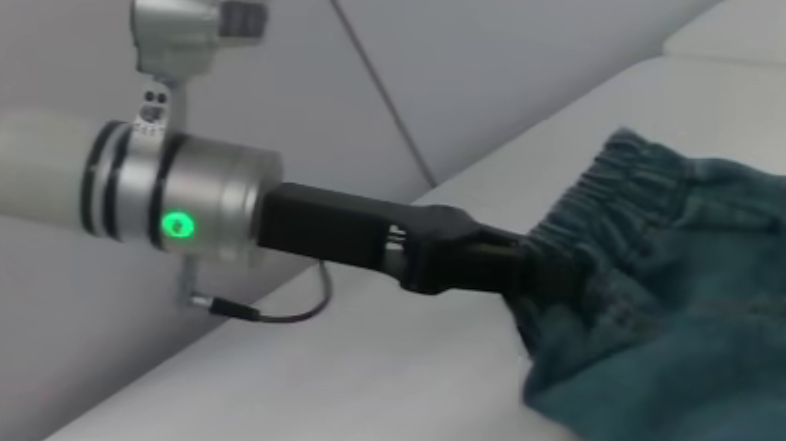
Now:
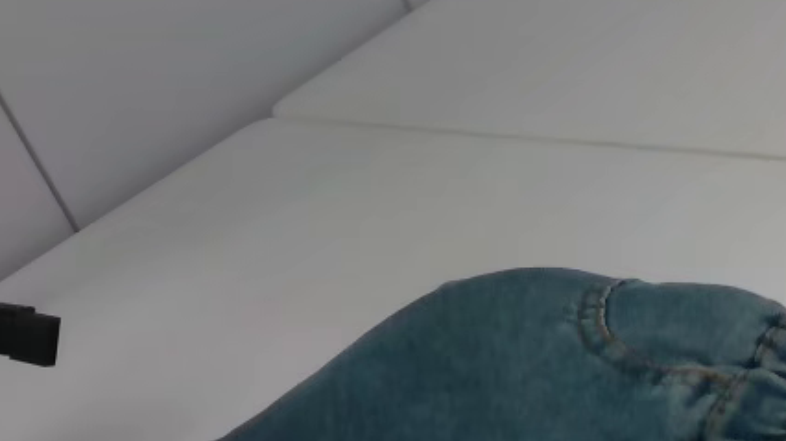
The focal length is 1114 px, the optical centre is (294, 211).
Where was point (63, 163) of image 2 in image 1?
[423, 114]
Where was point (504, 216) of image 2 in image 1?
out of view
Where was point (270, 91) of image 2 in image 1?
[658, 27]
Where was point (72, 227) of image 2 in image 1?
[430, 182]
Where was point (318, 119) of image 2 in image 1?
[721, 60]
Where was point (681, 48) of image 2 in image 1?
out of view
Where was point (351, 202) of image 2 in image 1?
[775, 165]
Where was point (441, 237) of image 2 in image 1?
out of view
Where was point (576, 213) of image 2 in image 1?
out of view
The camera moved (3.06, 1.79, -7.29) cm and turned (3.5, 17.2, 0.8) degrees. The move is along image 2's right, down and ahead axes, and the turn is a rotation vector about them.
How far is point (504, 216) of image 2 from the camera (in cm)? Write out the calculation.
In image 1: out of view, so can't triangulate
Estimated depth: about 62.9 cm
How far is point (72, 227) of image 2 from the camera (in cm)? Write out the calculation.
In image 1: (430, 182)
Lens distortion: small
Without the rotation = (430, 182) rotated by (-3.5, -17.2, -0.8) degrees = (93, 251)
Shift in y = 251 - 227 = 24 px
Pixels from centre = 251 - 211 = 40 px
Depth = (focal length * move down - pixels from centre * move ahead) / shift = (1114 * 1.79 - 40 * (-7.29)) / 24 = (1994.06 - (-291.6)) / 24 = 2285.66 / 24 = 95.2 cm
